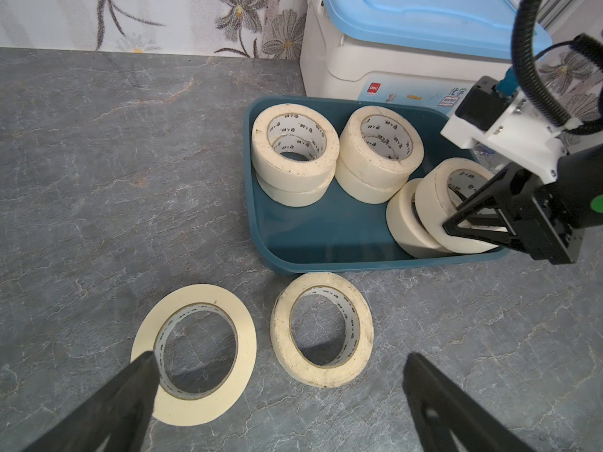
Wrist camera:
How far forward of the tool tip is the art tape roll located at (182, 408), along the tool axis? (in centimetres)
6.7 centimetres
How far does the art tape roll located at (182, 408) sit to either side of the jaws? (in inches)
Left by 3.3 inches
